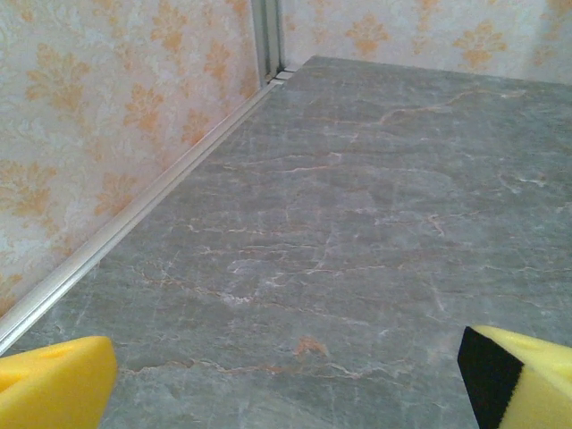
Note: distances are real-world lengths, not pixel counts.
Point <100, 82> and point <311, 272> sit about 10 in from each other.
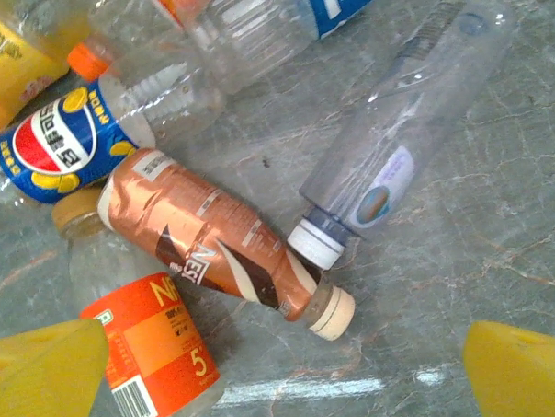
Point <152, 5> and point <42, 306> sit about 9 in from each other.
